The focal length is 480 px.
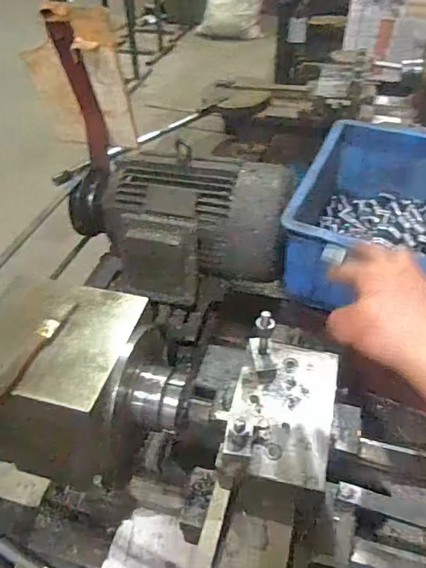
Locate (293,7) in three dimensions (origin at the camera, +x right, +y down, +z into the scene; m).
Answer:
(0.421, -1.446, 2.572)

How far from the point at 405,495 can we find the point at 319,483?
0.160 m

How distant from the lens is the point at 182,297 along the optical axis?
0.746m

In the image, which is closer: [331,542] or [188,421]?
[331,542]

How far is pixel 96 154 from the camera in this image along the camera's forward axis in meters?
1.043

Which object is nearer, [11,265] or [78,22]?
[78,22]

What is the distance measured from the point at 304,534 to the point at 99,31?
32.81 inches

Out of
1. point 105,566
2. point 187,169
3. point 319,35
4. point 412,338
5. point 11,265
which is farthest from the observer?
point 319,35

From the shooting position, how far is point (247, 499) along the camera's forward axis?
1.687 ft

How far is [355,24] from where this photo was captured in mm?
2545

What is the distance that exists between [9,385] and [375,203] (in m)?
0.658

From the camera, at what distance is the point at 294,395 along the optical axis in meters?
0.575

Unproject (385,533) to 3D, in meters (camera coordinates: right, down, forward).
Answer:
(0.201, 0.292, 0.560)

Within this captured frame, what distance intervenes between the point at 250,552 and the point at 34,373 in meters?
0.285

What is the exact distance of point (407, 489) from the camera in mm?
586

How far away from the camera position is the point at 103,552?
2.130ft

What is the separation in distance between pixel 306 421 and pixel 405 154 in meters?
0.505

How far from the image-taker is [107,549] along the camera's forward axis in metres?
0.648

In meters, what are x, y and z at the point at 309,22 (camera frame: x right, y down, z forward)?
(0.509, -1.382, 2.605)

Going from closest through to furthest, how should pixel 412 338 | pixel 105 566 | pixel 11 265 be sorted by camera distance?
pixel 412 338 → pixel 105 566 → pixel 11 265

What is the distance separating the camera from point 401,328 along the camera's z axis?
39.0cm

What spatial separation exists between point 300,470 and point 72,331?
285 mm

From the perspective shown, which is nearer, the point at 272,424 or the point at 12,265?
the point at 272,424
